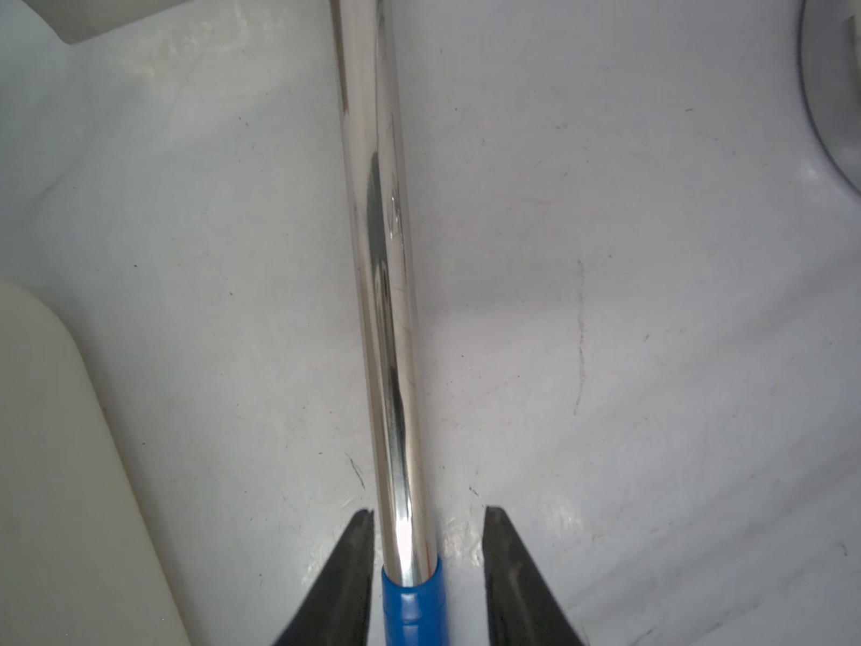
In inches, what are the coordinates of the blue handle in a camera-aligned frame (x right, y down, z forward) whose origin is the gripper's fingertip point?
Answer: (-0.2, 2.0, 1.8)
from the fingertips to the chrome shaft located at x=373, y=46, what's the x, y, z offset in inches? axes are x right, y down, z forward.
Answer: (-0.9, -5.8, 1.5)
